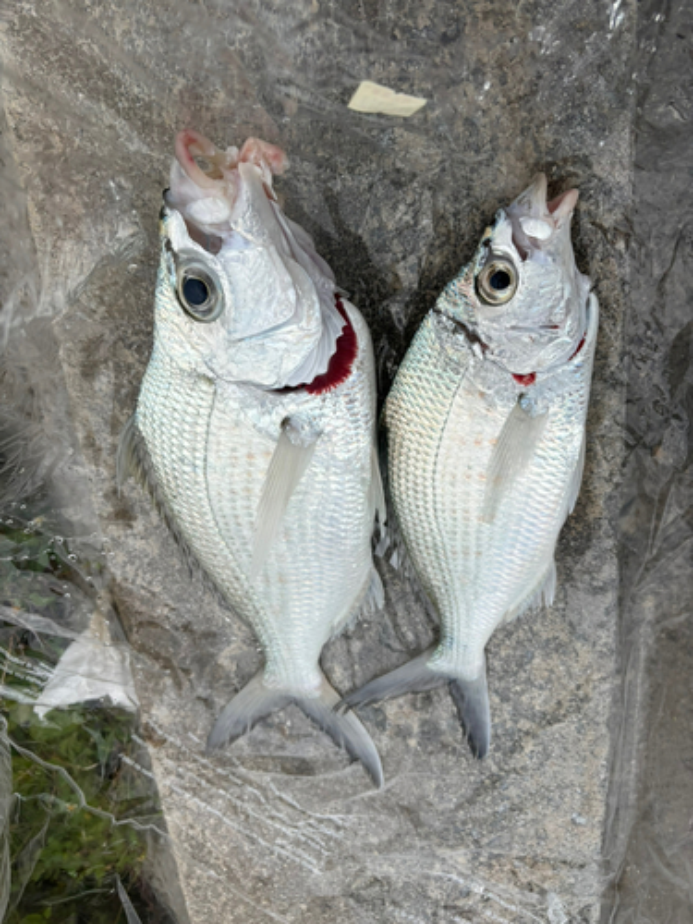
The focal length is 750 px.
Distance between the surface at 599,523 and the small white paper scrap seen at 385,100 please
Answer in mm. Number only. 164
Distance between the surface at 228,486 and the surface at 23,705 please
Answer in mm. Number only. 157
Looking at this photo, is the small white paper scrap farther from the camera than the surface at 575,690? No
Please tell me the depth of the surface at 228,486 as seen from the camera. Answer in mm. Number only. 241
